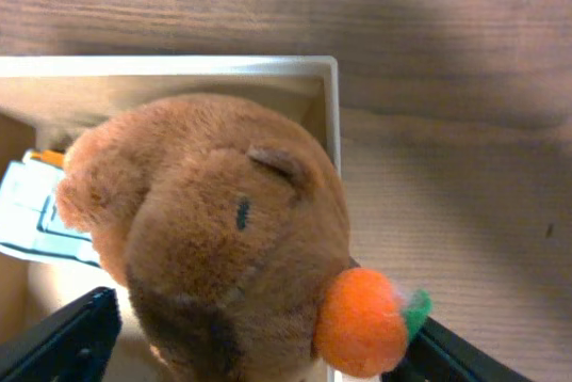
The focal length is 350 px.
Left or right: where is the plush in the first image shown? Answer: Left.
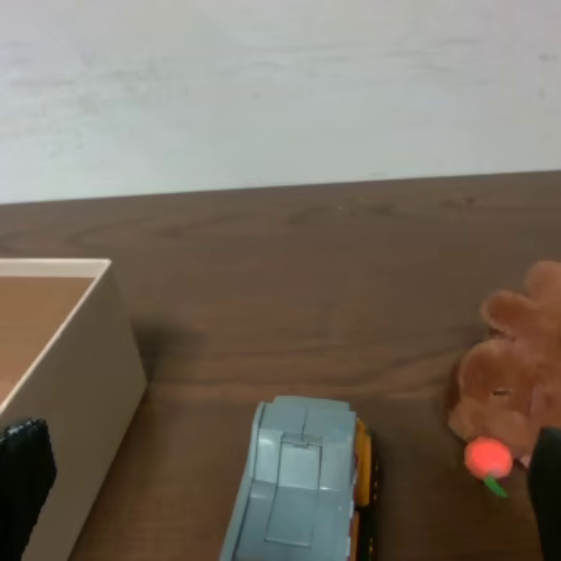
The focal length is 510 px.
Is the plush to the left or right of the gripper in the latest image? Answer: Right.
